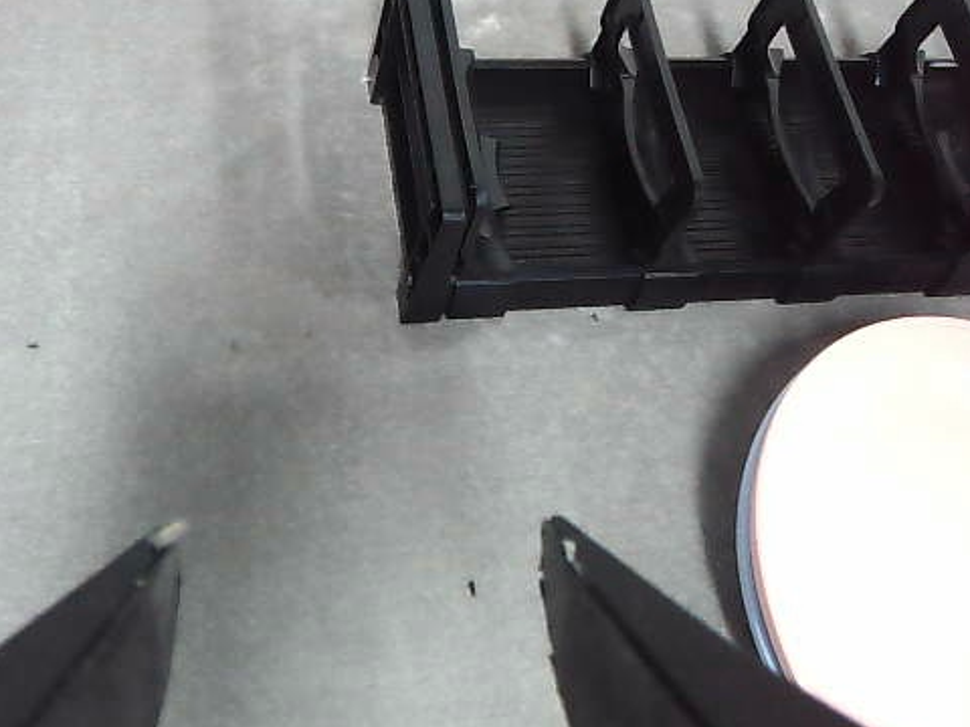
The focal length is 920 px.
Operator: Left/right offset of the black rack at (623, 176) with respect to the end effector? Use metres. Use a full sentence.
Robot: For the fingers to line up with the black rack at (623, 176), the hand should shift 0.107 m right.
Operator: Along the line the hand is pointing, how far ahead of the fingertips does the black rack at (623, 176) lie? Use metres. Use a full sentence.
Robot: The forward offset of the black rack at (623, 176) from the gripper's fingertips along the gripper's axis is 0.274 m.
